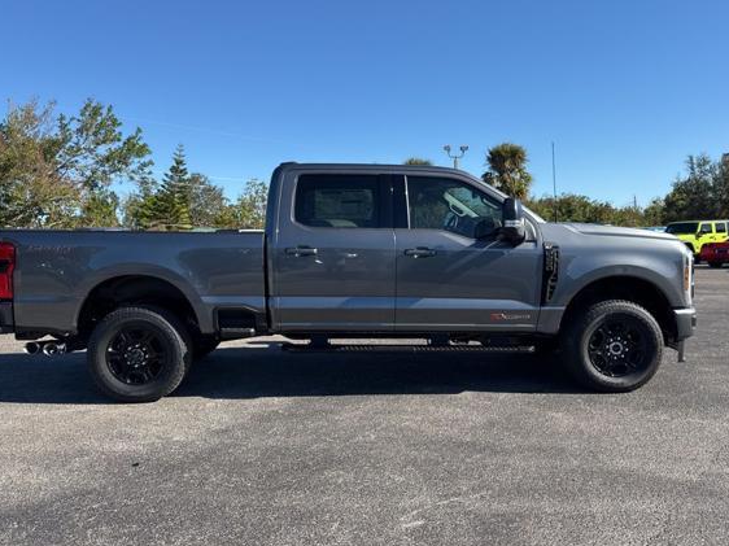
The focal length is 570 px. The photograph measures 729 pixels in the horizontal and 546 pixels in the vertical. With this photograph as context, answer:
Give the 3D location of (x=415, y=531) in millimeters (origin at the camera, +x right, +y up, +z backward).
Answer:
(262, -1326, -2969)

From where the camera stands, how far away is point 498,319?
5295mm

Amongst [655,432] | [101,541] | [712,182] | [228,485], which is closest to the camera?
[101,541]

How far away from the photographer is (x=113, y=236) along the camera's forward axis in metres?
5.01

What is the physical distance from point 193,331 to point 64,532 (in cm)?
268

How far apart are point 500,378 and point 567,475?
7.78ft

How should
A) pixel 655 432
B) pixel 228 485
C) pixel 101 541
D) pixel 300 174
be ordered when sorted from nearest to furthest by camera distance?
pixel 101 541
pixel 228 485
pixel 655 432
pixel 300 174

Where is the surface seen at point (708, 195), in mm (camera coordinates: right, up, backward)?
(27868, 6315, -47405)

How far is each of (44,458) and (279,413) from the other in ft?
5.79

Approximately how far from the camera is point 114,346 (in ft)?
16.8

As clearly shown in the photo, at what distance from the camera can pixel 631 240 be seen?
534 cm

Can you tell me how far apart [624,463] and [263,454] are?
2.41 metres

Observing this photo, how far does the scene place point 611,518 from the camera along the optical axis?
10.3ft

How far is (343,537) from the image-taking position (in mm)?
2897

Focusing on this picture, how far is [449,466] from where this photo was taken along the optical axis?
3.77m

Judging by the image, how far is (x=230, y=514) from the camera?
123 inches

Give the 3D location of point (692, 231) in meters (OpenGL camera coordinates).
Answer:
(16.50, 2.10, -29.51)

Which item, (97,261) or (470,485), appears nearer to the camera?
(470,485)

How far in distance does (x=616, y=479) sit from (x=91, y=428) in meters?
3.80

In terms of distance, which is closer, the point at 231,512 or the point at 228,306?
the point at 231,512

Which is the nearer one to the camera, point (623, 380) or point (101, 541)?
point (101, 541)

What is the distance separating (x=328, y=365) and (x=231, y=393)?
1423 millimetres

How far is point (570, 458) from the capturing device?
392 centimetres
